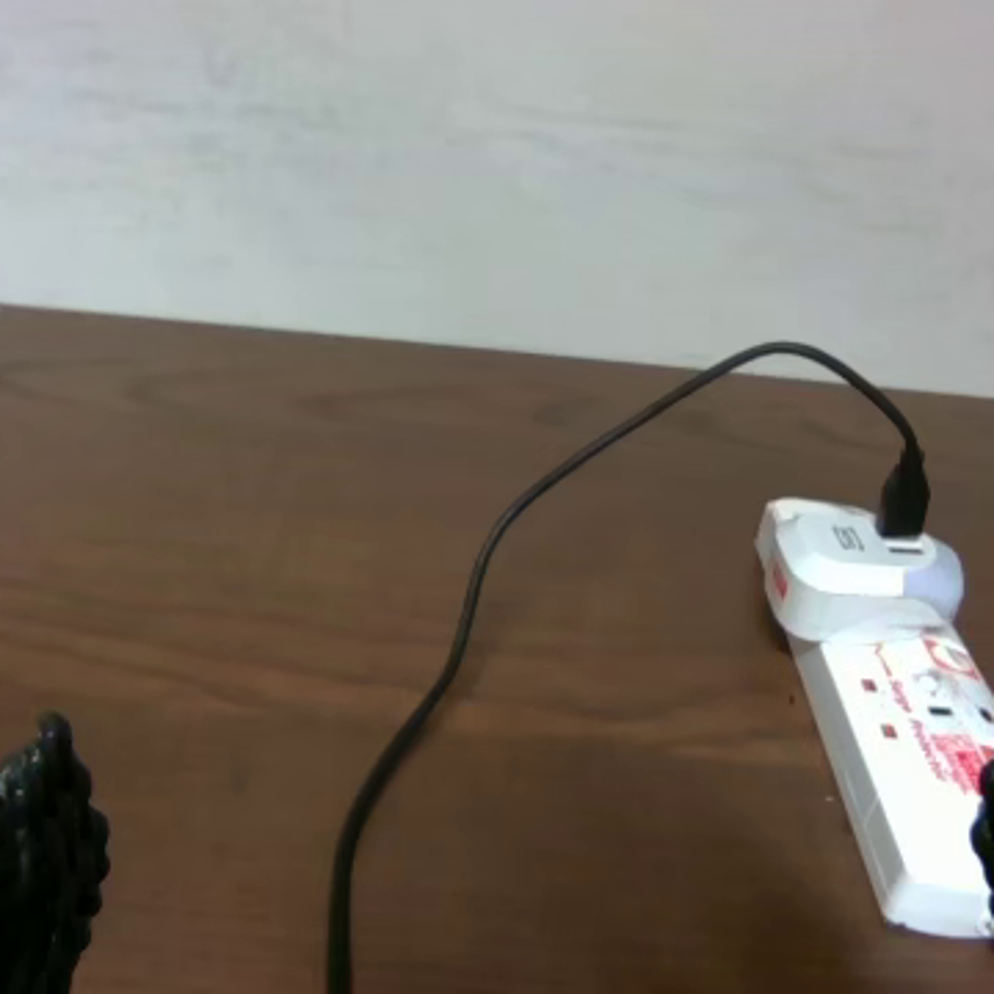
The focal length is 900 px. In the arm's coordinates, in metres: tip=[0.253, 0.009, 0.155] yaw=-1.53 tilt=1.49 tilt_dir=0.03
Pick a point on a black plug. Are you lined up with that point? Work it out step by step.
Black plug: pixel (904, 506)
Spot straight below the gripper: below the picture
Gap right in the picture ≈ 0.150 m
Gap up in the picture ≈ 0.231 m
Picture right, in the arm's axes = (cos(yaw), sin(yaw)) = (cos(-1.53), sin(-1.53)) = (0.041, -0.999)
Picture up, in the arm's axes = (-sin(yaw), cos(yaw)) = (0.999, 0.041)
Move = gap right × picture right + gap up × picture up = 0.150 × (0.041, -0.999) + 0.231 × (0.999, 0.041) = (0.237, -0.140) m
New position = tip + move = (0.253, 0.009) + (0.237, -0.140) = (0.490, -0.131) m
Distance to move = √(0.237² + (-0.140)²) = 0.275 m
Lined up (within 0.02 m)? 0.275 ≥ 0.02, so no
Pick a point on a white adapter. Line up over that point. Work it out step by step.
White adapter: pixel (860, 589)
Spot straight below the gripper: below the picture
Gap right in the picture ≈ 0.130 m
Gap up in the picture ≈ 0.207 m
Picture right, in the arm's axes = (cos(yaw), sin(yaw)) = (cos(-1.53), sin(-1.53)) = (0.041, -0.999)
Picture up, in the arm's axes = (-sin(yaw), cos(yaw)) = (0.999, 0.041)
Move = gap right × picture right + gap up × picture up = 0.130 × (0.041, -0.999) + 0.207 × (0.999, 0.041) = (0.212, -0.121) m
New position = tip + move = (0.253, 0.009) + (0.212, -0.121) = (0.465, -0.112) m
Distance to move = √(0.212² + (-0.121)²) = 0.244 m
Lined up before the move (within 0.02 m)? 0.244 ≥ 0.02, so no
